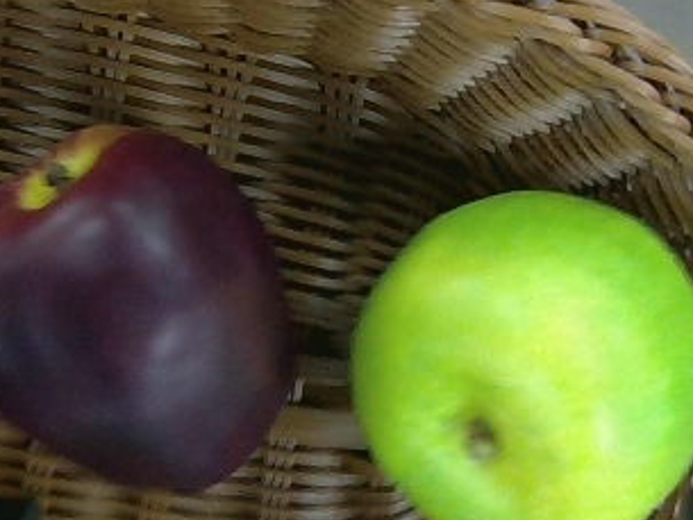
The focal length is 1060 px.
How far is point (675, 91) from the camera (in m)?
0.243
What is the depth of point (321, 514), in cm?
29.9
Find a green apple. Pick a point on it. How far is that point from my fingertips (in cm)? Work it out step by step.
Where the fingertips would meet: at (357, 516), depth ≈ 16.0 cm
Green apple: at (480, 421), depth ≈ 23.0 cm
Ahead = object depth − fingertip depth = 23.0 − 16.0 = 7.0 cm
Right of the fingertips ≈ 3.2 cm
Down from the fingertips ≈ 0.4 cm
Total distance = √(ahead² + right² + down²) = √(7.0² + 3.2² + 0.4²) = 7.7 cm
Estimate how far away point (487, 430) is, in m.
0.229
